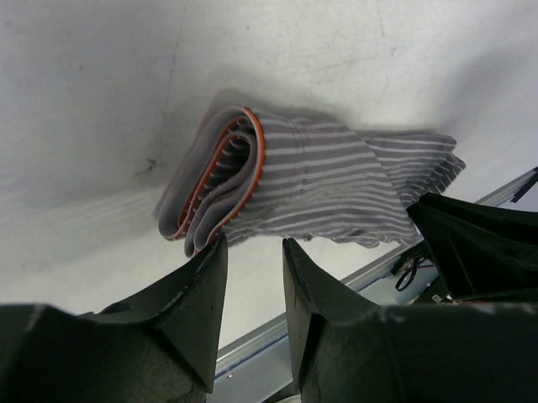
The grey striped underwear @ (261,172) closer than 50 millimeters to the fingertips? (Y/N)
Y
